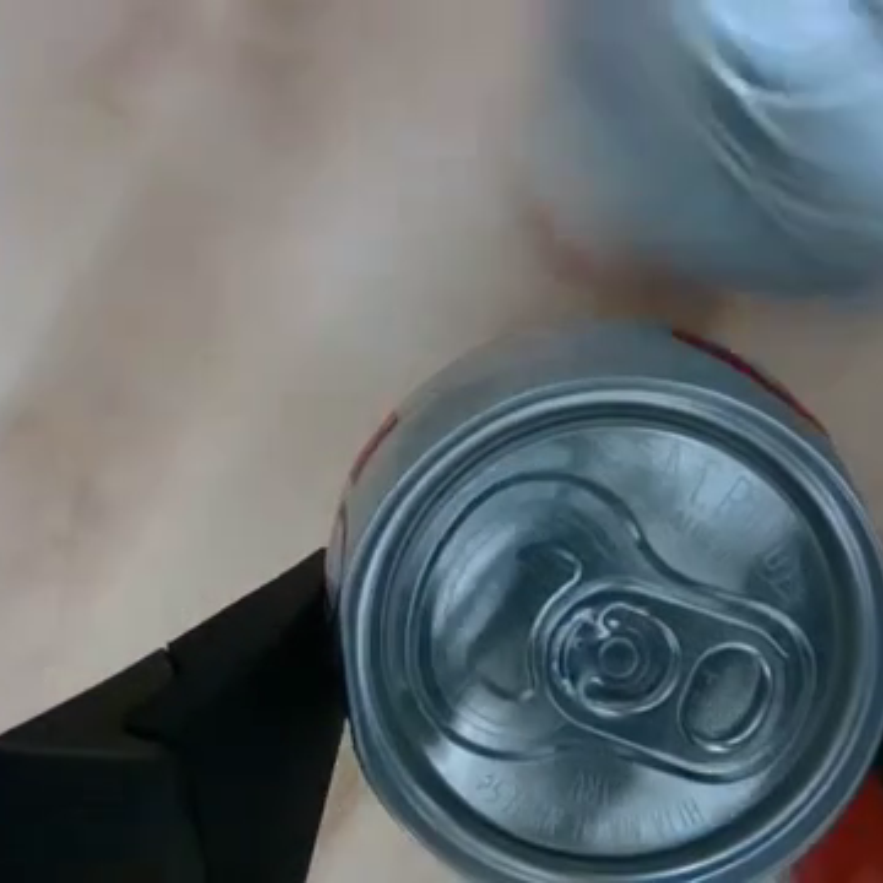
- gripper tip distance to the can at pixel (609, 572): 29 mm.
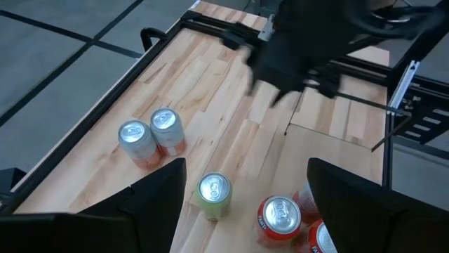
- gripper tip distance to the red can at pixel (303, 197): 339 mm.
